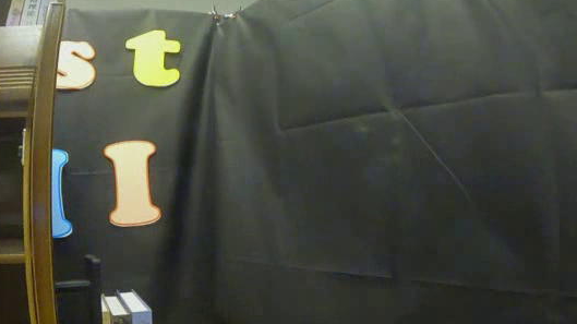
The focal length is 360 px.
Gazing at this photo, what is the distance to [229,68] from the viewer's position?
4.014 feet

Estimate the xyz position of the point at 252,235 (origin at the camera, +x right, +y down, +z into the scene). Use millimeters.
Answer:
(-103, 243, 1009)

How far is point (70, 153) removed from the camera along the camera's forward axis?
92.8cm

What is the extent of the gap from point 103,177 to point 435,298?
979 mm

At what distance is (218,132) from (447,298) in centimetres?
86.4

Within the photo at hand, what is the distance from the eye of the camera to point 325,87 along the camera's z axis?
38.39 inches

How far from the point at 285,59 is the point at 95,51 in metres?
0.64

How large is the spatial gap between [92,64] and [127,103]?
0.685 feet

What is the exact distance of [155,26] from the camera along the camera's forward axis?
1.17 metres

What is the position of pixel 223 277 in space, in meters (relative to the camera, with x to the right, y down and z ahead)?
(-0.197, 0.415, 1.040)

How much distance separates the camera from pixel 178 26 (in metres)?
1.23

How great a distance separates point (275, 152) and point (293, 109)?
155 mm

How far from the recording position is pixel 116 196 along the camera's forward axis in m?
0.97

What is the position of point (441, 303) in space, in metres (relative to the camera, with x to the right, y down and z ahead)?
(0.340, 0.290, 0.626)

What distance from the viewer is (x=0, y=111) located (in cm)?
33.9

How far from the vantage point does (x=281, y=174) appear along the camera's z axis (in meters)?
1.01

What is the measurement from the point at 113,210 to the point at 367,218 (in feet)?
2.42

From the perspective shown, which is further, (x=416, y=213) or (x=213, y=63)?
(x=213, y=63)

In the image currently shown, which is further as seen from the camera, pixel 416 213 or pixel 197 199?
pixel 197 199

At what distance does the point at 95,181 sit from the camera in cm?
94.9

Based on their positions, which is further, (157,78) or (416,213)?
(157,78)
